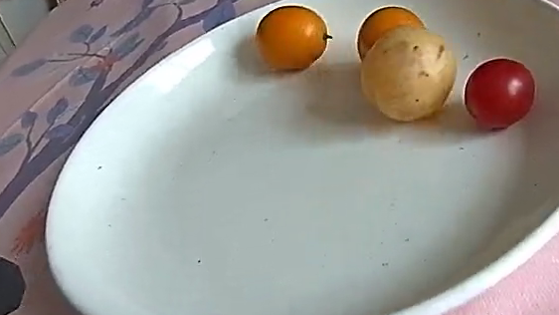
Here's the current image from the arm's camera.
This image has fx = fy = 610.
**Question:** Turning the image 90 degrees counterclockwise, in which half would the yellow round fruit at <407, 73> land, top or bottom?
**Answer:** top

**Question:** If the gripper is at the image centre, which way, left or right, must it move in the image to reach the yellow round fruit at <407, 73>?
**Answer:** right

